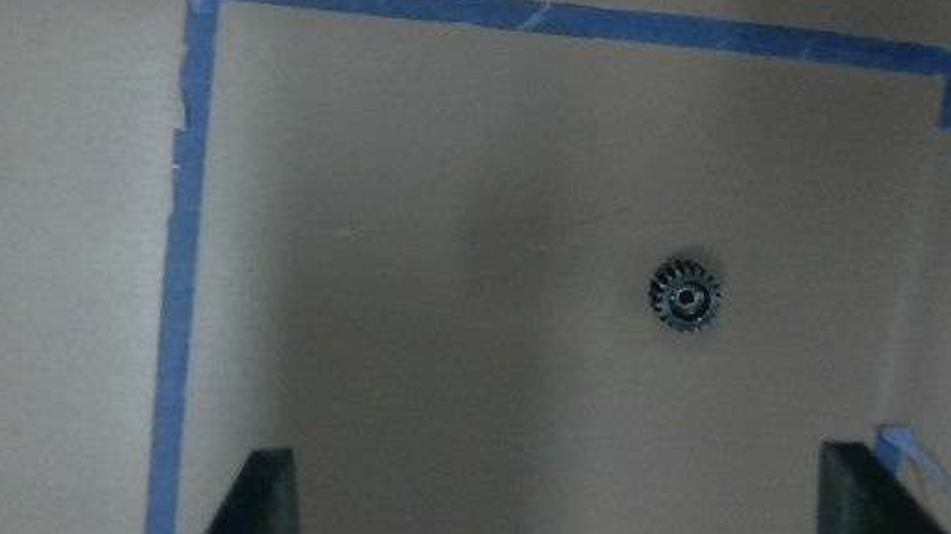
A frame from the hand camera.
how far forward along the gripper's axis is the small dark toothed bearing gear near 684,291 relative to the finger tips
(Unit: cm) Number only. 10.4
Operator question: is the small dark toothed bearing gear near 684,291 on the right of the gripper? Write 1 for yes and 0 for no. 1
